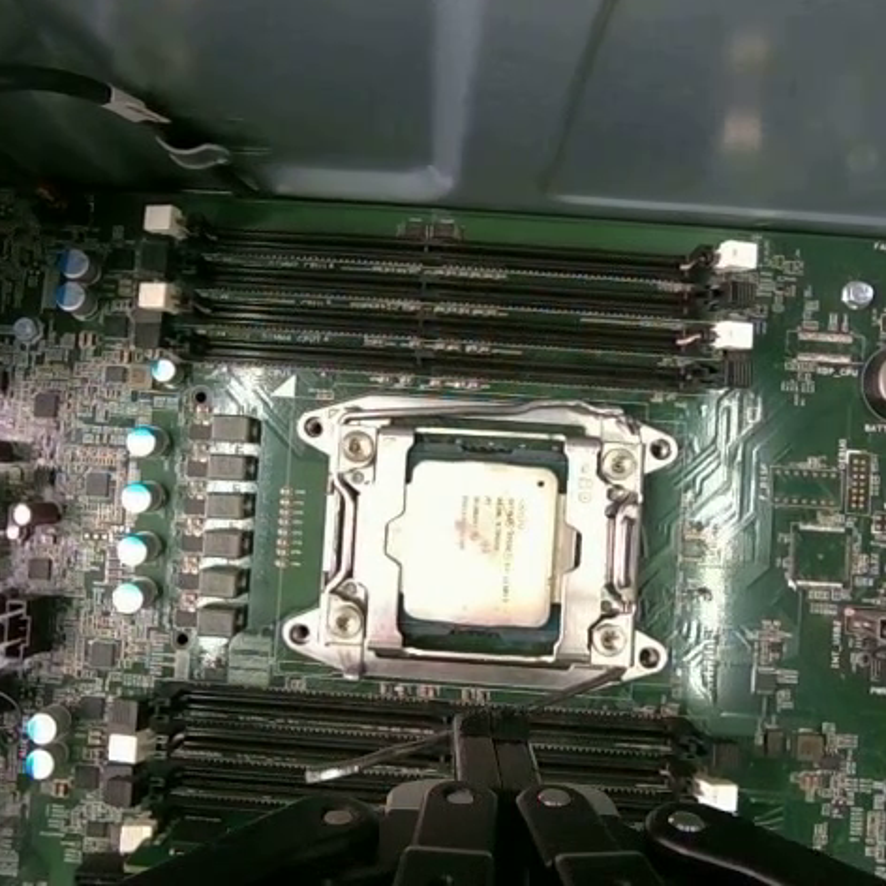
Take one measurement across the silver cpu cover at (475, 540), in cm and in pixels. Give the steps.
Actual size: about 8.2 cm
Opposite edges: (327, 532), (638, 549)
Size in pixels = sqrt((638 - 327)^2 + (549 - 532)^2) = 311 px
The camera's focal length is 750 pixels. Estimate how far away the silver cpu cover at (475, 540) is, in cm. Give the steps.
Distance = focal length * actual size / size in pixels = 750 * 8.2 / 311 = 19.8 cm
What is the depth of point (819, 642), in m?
0.199
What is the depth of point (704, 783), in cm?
18.1
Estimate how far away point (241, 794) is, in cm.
19.5
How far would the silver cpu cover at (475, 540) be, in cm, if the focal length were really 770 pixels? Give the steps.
Distance = focal length * actual size / size in pixels = 770 * 8.2 / 311 = 20.3 cm
